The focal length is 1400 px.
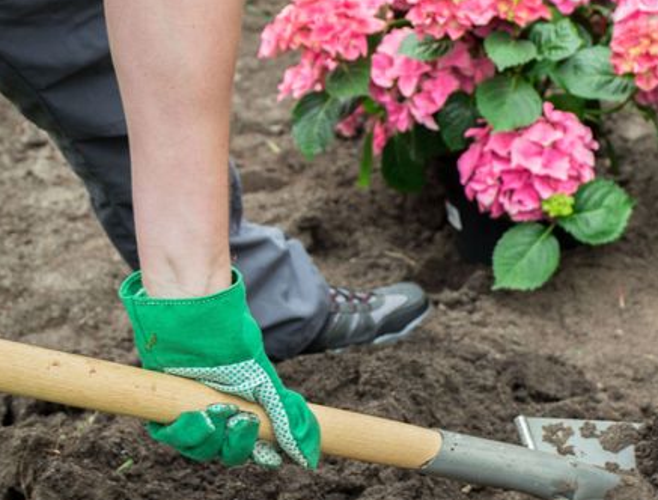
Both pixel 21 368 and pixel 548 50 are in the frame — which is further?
pixel 548 50

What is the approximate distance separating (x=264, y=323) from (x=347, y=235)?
72 cm

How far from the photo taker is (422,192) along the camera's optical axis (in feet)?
11.6

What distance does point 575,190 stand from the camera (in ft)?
10.2

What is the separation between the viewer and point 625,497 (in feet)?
8.05

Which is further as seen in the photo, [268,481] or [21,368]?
[268,481]

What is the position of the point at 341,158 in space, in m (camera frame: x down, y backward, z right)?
(-0.25, -3.85, 0.03)

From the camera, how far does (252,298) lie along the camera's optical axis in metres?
2.80

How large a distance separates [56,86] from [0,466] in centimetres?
74

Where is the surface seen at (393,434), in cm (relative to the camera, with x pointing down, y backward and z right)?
(28, -215, 10)

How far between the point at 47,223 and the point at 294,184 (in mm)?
666

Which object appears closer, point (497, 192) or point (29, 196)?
point (497, 192)

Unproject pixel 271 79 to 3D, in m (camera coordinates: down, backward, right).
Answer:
(-0.53, -4.38, -0.18)

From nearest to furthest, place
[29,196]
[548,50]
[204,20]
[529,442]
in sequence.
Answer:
[204,20], [529,442], [548,50], [29,196]

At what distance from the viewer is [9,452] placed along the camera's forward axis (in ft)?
8.95

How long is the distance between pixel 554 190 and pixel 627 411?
54 centimetres

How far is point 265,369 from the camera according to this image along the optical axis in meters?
1.95

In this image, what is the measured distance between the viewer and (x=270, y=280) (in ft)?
9.28

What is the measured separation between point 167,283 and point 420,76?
141cm

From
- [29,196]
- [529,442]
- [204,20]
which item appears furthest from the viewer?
[29,196]

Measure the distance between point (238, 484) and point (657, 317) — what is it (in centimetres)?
104

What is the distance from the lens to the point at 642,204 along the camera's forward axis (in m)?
3.45

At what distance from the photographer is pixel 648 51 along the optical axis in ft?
9.60
